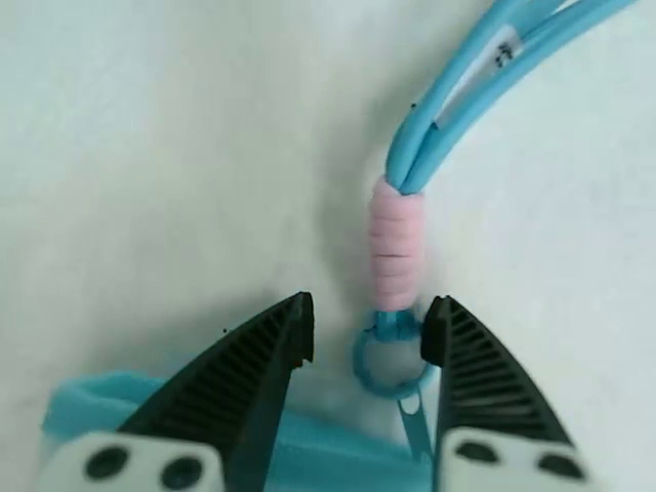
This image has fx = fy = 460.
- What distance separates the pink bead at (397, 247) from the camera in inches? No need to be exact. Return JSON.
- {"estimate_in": 5}
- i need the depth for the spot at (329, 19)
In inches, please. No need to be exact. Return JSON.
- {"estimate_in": 6}
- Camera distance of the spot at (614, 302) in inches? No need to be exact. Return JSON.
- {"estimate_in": 6}
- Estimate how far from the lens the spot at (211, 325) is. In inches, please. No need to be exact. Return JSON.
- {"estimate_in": 6}
